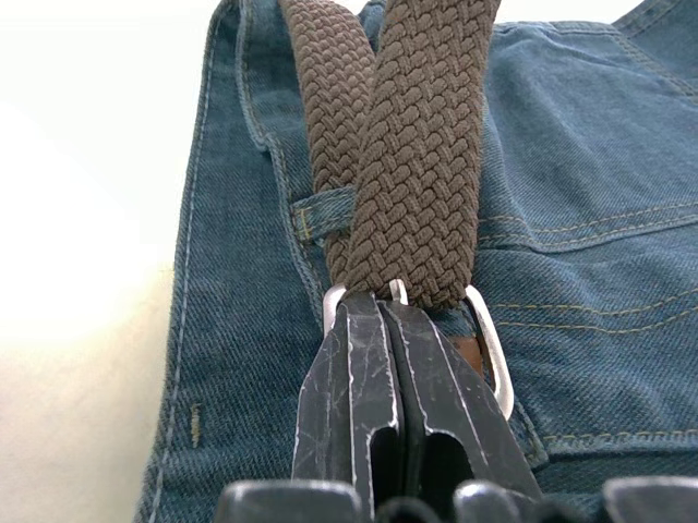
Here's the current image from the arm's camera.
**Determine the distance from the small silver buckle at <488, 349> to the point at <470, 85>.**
about 6.3 centimetres

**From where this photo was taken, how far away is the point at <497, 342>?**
about 9.5 centimetres

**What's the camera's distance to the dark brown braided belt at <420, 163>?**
about 10.0 centimetres

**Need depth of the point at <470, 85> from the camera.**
about 10.4 centimetres

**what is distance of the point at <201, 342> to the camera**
about 10.0 centimetres

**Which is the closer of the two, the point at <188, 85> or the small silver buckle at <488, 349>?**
the small silver buckle at <488, 349>

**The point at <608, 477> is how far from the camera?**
about 9.1 centimetres

